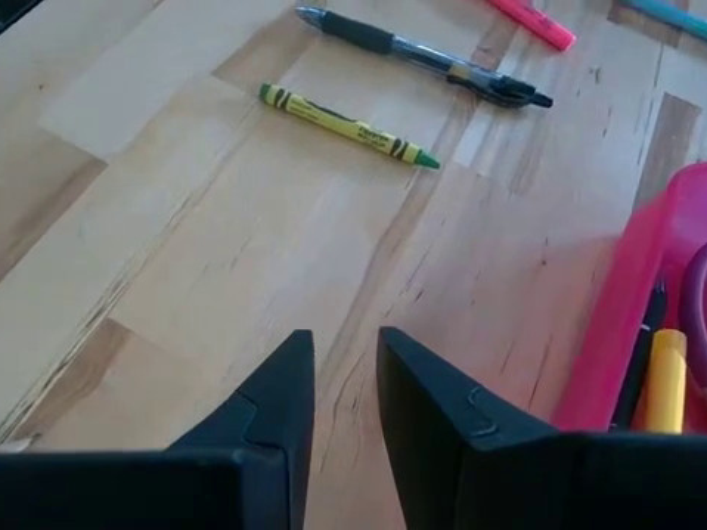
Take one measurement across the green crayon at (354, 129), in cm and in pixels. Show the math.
Physical size ~ 9.3 cm
Edges: (260, 89), (439, 166)
Size in pixels = sqrt((439 - 260)**2 + (166 - 89)**2) = 195 px
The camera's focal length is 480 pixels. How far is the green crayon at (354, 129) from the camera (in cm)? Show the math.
Distance from the camera = focal length * physical size / size in pixels = 480 * 9.3 / 195 = 22.9 cm
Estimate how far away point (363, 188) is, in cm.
21.8
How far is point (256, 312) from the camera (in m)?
0.19
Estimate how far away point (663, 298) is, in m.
0.20
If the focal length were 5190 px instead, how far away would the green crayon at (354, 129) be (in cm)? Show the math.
Distance from the camera = focal length * physical size / size in pixels = 5190 * 9.3 / 195 = 247.5 cm
